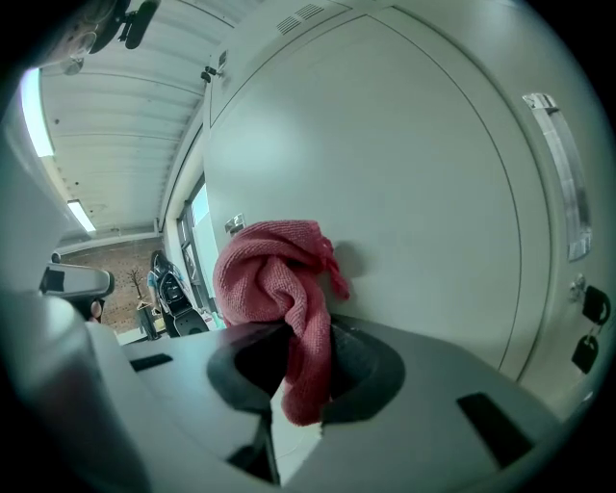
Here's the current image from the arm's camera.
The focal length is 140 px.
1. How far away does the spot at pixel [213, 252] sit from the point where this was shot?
about 72.6 in
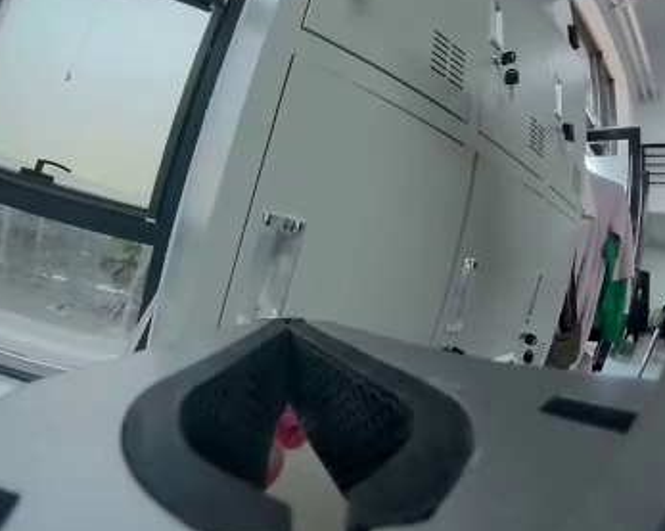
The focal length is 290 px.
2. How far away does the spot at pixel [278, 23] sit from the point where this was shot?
about 7.7 in
